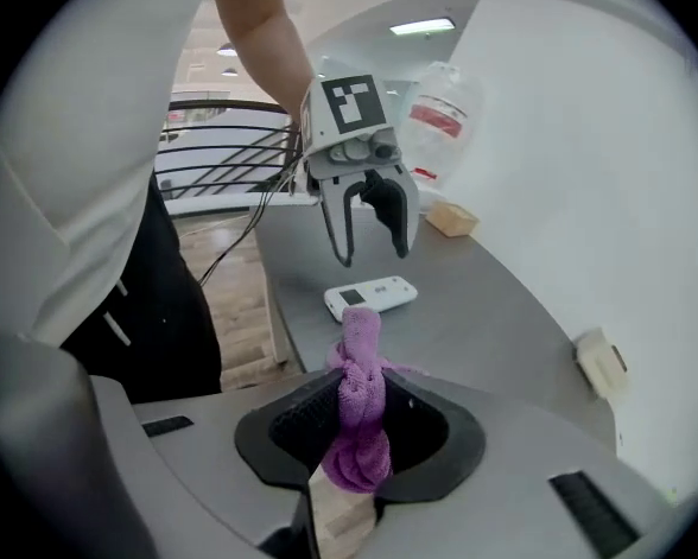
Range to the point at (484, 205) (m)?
0.591 meters
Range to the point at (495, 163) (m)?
0.504 meters
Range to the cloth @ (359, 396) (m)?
0.083 meters
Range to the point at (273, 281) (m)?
0.222 meters
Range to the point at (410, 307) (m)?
0.257 meters
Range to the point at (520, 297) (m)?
0.431 meters
